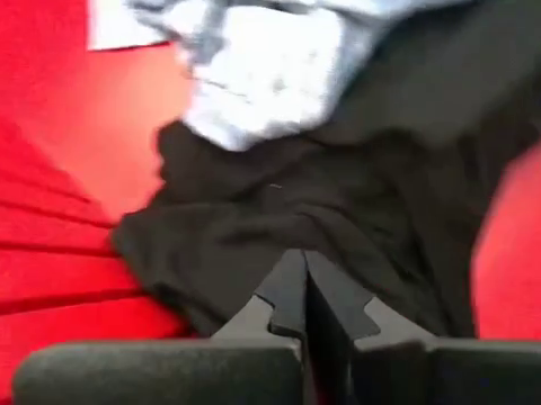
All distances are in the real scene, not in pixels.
What is the distance between the spot at pixel (122,359) and the spot at pixel (351,366), measured point to point?
0.041 m

Work out how far the spot at pixel (471,352) is from the spot at pixel (9,21).
0.404 m

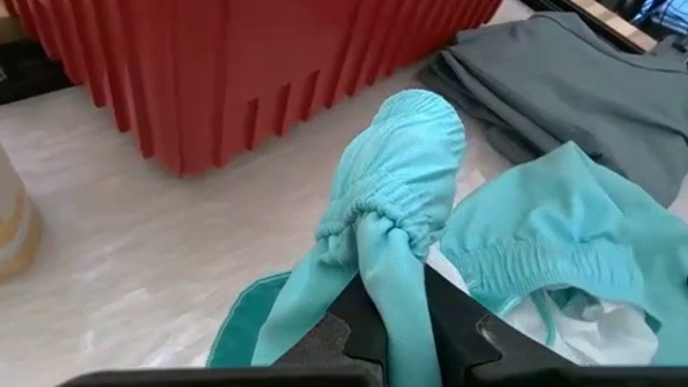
What is the distance between the spot at pixel (540,47) and the spot at pixel (251,371), measured point to point?
0.597 m

Work out how far the spot at pixel (271,163) is from the spot at pixel (408,204).
0.300 m

